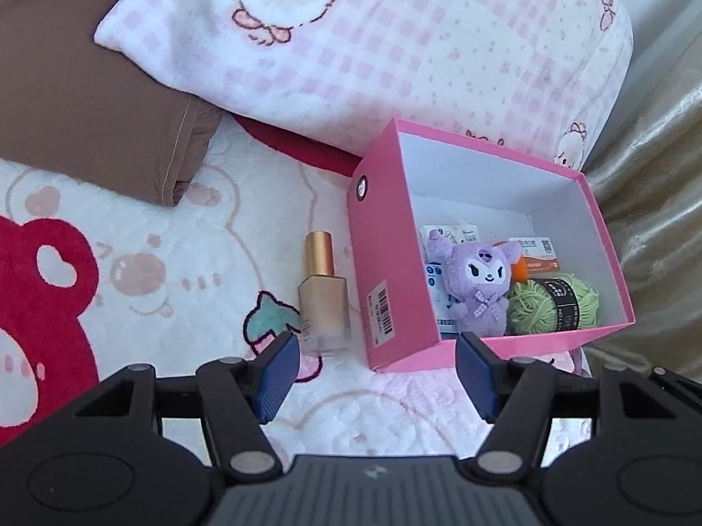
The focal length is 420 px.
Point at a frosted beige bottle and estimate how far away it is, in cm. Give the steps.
Location: (323, 305)
Endpoints: (322, 231), (326, 355)
Size in pixels = √((326 - 322)² + (355 - 231)²) = 124 px
Actual size ≈ 11.1 cm
Distance from the camera = focal length · actual size / size in pixels = 420 · 11.1 / 124 = 37.6 cm
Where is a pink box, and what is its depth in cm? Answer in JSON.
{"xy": [420, 175], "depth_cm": 45.0}
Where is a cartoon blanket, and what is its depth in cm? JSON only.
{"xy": [51, 282], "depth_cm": 26.1}
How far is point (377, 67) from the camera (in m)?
0.374
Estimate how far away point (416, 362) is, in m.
0.336
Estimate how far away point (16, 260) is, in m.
0.247
